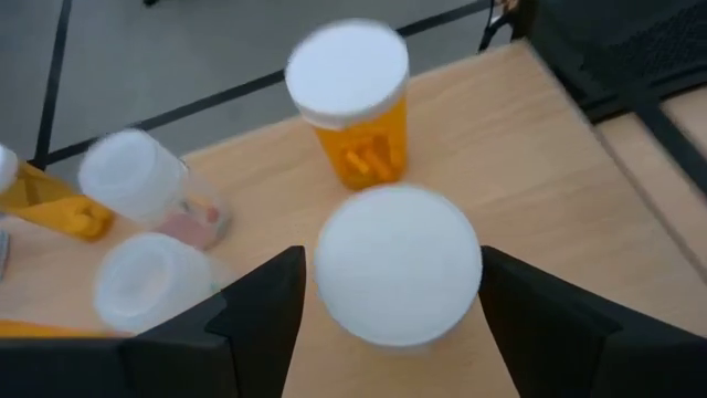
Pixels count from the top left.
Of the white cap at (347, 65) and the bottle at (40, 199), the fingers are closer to the white cap.
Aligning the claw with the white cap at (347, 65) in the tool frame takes 1.3 cm left and 5.8 cm up.
